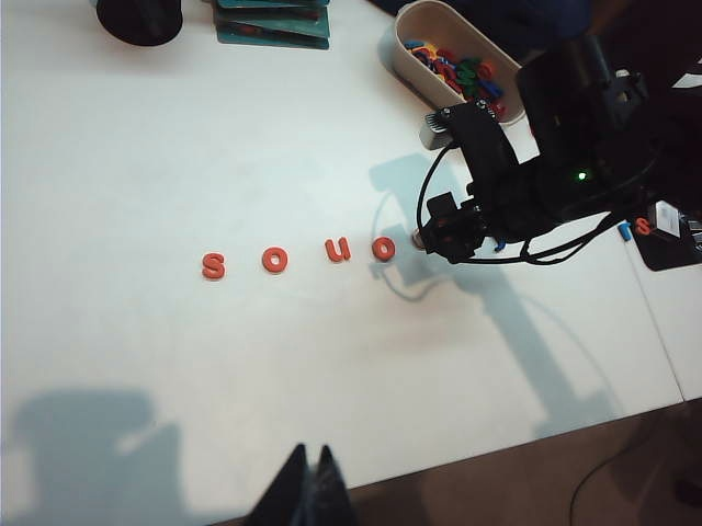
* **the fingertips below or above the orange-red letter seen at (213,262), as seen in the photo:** below
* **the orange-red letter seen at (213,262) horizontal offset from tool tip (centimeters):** left by 12.9
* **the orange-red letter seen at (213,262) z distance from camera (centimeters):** 45.8
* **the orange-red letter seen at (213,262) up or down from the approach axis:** down
